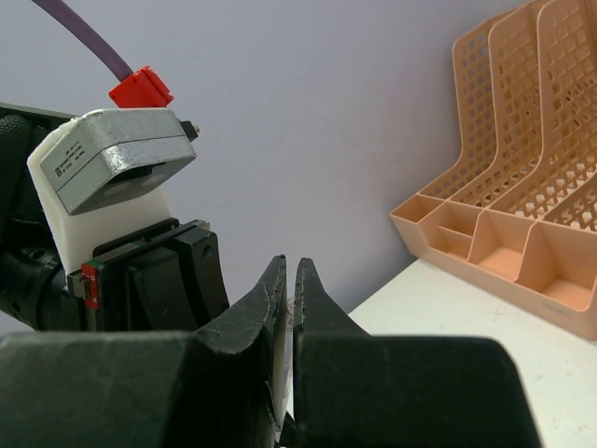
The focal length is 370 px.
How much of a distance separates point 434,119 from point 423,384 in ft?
2.272

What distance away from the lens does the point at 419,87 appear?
636 millimetres

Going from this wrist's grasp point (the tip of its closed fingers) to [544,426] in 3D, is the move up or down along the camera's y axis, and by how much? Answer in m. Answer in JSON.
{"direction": "down", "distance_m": 0.163}

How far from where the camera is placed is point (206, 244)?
183mm

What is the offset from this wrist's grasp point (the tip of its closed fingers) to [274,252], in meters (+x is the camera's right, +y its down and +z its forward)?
(-0.046, 0.031, 0.449)

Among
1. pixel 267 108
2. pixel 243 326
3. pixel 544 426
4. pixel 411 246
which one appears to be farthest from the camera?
pixel 411 246

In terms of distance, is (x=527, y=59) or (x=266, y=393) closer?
(x=266, y=393)

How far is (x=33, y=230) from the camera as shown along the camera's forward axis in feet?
0.642

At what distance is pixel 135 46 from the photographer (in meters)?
0.486

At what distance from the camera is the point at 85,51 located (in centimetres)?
46.8

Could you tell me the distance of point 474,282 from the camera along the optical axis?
50.4 cm

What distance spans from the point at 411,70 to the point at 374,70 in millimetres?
73

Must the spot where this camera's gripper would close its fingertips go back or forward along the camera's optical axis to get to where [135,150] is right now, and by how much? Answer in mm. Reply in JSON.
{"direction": "back", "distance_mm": 21}

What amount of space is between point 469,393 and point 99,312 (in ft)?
0.498

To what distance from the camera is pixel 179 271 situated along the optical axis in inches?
6.51

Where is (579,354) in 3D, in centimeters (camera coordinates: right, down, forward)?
(27.0, 13.0, 35.7)

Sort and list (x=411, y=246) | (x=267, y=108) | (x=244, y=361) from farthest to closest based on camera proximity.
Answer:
1. (x=411, y=246)
2. (x=267, y=108)
3. (x=244, y=361)

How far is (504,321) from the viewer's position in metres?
0.436

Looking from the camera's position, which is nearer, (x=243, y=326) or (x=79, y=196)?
(x=243, y=326)

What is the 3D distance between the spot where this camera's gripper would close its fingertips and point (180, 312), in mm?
58

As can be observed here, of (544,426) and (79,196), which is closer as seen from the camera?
(79,196)

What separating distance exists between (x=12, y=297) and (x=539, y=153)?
0.703 meters

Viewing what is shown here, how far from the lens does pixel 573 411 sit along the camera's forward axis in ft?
1.051

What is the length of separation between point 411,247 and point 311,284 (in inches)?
21.99

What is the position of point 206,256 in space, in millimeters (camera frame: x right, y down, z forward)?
(-50, 17, 183)

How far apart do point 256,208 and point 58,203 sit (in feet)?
1.454

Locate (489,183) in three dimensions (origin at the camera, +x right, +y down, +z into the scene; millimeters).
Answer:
(294, -62, 584)
